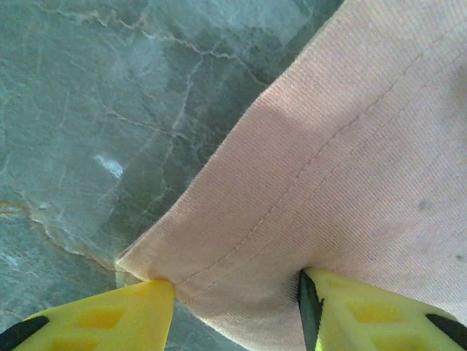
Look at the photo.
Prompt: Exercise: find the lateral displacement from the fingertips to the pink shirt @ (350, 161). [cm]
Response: Right by 3.2 cm.

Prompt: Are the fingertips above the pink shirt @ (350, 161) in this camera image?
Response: No.

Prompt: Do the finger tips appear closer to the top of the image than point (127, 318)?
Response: Yes.

